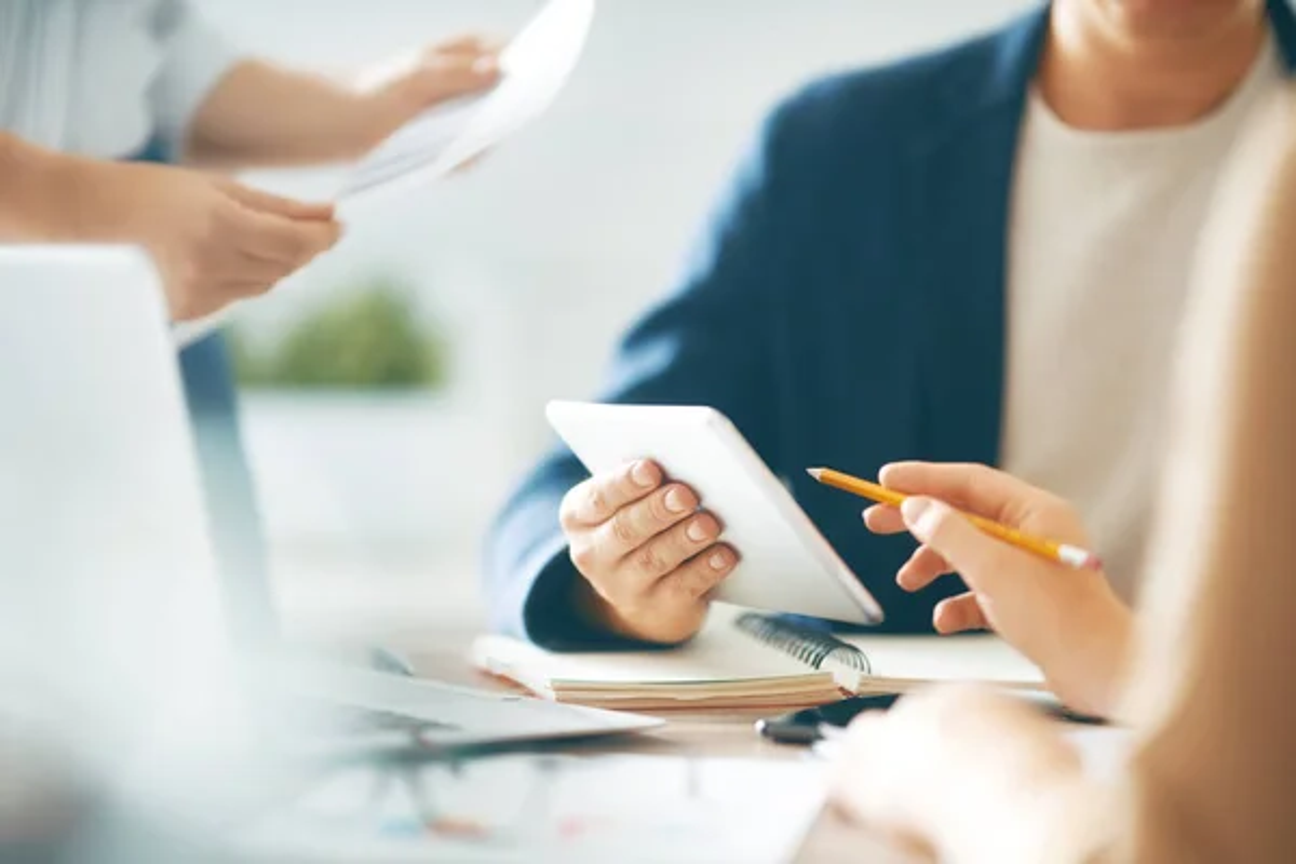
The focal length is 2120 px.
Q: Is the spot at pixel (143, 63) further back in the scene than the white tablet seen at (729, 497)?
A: yes
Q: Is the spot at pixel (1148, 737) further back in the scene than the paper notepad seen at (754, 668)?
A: no
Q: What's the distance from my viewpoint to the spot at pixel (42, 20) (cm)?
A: 115.9 centimetres
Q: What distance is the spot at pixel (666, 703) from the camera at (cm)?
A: 100.8 centimetres
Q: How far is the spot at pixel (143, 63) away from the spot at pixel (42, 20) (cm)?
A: 6.2 centimetres
